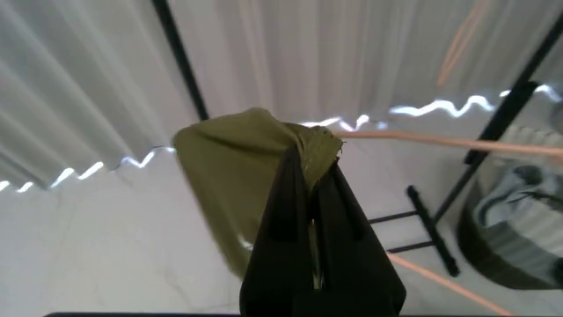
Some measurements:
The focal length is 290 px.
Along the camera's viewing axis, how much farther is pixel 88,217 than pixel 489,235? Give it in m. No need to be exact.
0.5 m
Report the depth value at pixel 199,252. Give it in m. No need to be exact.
1.3 m
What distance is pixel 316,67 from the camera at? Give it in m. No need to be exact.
1.3 m
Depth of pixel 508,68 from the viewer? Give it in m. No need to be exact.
1.4 m
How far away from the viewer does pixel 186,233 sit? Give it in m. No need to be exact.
1.3 m
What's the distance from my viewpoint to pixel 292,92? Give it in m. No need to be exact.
1.5 m
